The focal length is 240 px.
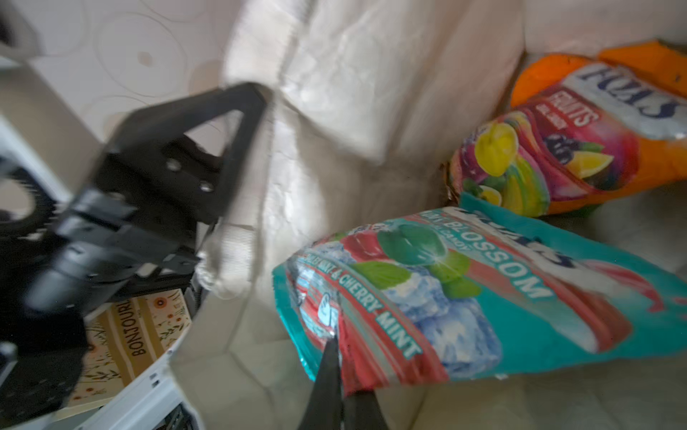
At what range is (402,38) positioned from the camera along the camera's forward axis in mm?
130

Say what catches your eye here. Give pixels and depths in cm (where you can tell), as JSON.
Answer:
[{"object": "orange candy packet", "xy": [580, 149], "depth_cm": 15.5}, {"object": "teal candy packet", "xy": [483, 297]}]

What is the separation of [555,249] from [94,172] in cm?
22.1

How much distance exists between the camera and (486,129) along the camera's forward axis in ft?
0.64

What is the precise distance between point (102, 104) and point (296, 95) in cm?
40.1

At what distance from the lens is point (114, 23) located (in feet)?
1.03

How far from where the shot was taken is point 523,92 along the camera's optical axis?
0.665 feet

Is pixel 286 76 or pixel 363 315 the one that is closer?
pixel 363 315

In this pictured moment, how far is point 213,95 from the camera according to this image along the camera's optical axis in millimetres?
133

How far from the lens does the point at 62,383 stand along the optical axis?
17.0 cm

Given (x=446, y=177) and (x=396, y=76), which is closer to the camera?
(x=396, y=76)

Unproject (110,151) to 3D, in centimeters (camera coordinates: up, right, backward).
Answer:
(2.9, -11.9, -12.2)

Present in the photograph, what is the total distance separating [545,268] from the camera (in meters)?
0.10

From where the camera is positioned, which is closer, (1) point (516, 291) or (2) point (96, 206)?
(1) point (516, 291)

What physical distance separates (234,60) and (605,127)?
22.6 centimetres

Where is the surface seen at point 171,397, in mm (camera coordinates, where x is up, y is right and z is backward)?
(-217, -216, -301)

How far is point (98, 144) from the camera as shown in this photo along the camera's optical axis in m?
0.14

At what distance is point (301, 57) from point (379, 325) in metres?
0.12
